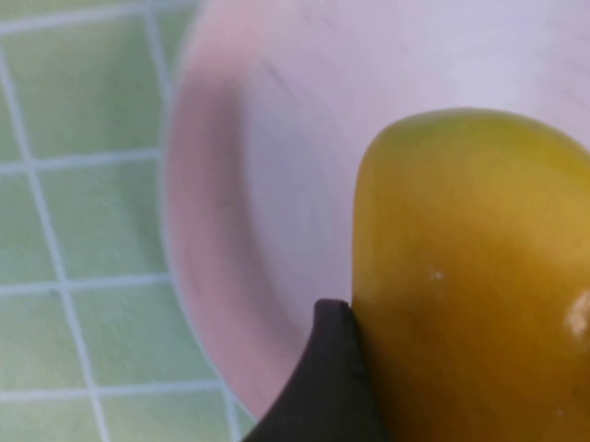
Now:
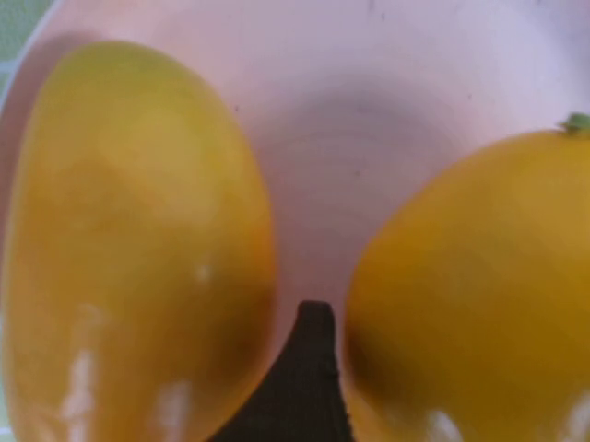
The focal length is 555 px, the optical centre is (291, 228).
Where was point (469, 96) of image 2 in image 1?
out of view
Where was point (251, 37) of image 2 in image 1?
out of view
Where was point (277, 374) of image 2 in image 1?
on the gripper
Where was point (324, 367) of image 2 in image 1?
on the gripper
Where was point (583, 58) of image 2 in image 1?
out of view
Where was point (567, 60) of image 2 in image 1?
out of view
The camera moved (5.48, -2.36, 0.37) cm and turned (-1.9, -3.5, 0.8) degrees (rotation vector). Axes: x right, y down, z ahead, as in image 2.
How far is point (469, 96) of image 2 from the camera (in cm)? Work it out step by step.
In image 1: out of view, so can't triangulate
Estimated depth ~ 14.1 cm
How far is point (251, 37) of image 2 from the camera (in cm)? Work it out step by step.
In image 1: out of view, so can't triangulate
Estimated depth ~ 14.4 cm
